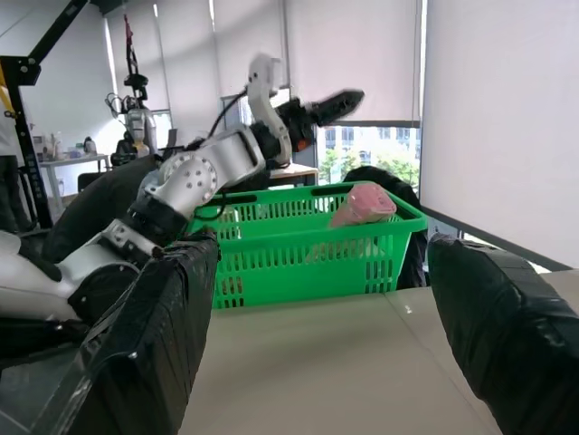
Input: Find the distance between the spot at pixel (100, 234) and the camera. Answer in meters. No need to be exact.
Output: 0.37 m
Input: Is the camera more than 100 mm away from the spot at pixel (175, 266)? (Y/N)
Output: N
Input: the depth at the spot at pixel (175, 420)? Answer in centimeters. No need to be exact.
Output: 7 cm
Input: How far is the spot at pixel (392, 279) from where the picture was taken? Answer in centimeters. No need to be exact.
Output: 62 cm
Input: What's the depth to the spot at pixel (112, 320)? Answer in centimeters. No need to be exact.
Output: 6 cm
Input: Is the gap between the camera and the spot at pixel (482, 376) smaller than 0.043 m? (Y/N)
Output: N
